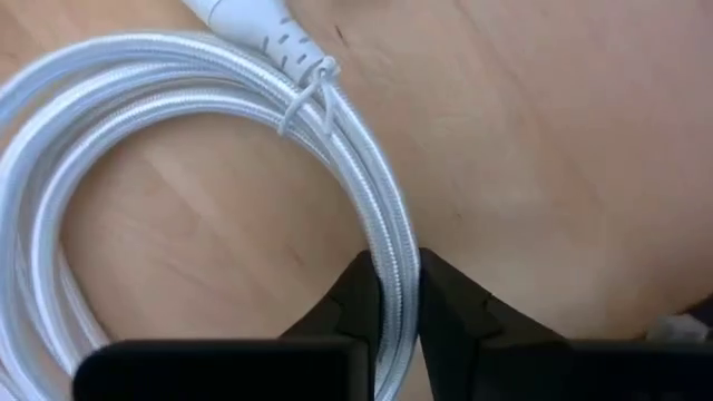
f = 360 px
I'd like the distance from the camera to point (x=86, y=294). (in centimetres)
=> 12.4 cm or so.
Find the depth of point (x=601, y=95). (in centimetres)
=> It's 10.0 cm away.
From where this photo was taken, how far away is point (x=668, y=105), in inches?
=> 3.9 in or so.
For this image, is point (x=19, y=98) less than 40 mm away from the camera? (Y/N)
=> N
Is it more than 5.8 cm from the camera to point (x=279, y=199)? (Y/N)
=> Y
